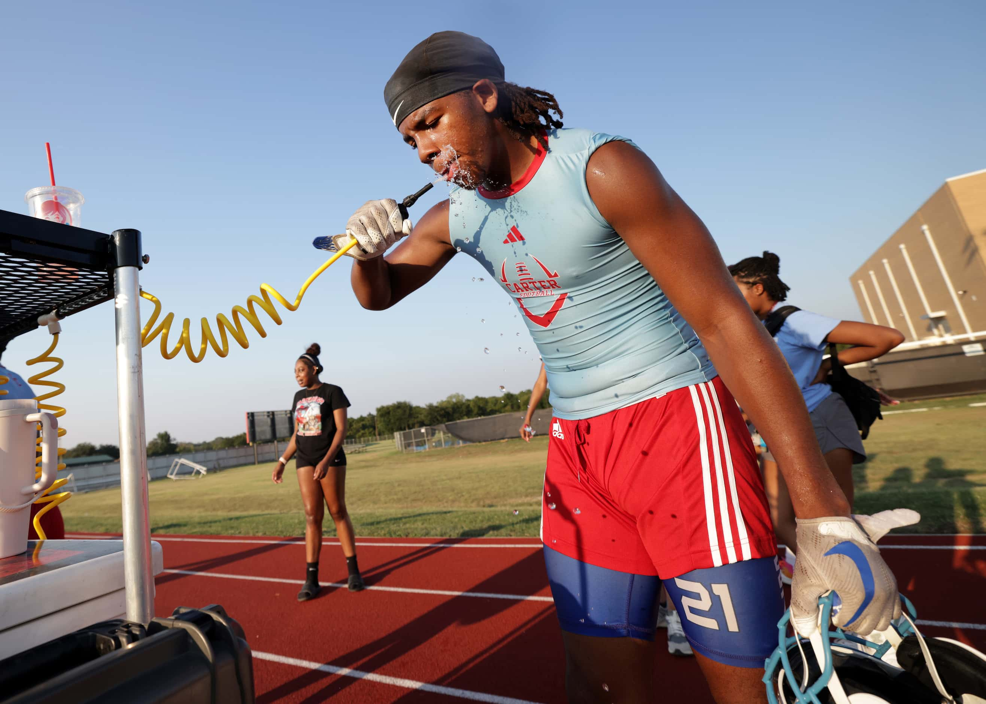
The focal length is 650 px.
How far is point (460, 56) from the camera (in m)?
1.19
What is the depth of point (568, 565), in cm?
118.9
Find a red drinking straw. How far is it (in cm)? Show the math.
Position in the image: (51, 171)
Endpoints: (46, 142), (55, 201)
Apparent span = √((55 - 46)² + (201 - 142)²) = 60 px
Real span ≈ 9.4 cm
Depth = focal length × real span / apparent span = 650 × 9.4 / 60 = 101.8 cm
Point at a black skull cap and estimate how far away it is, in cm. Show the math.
Position in the image: (439, 71)
Endpoints: (384, 99), (491, 47)
Apparent span = √((491 - 384)² + (99 - 47)²) = 119 px
Real span ≈ 22.0 cm
Depth = focal length × real span / apparent span = 650 × 22.0 / 119 = 120.2 cm
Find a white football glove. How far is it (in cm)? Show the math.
Position in the image: (846, 572)
Endpoints: (810, 635), (874, 513)
Apparent span = √((874 - 810)² + (635 - 513)²) = 138 px
Real span ≈ 18.0 cm
Depth = focal length × real span / apparent span = 650 × 18.0 / 138 = 84.8 cm
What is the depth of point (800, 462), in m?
0.91
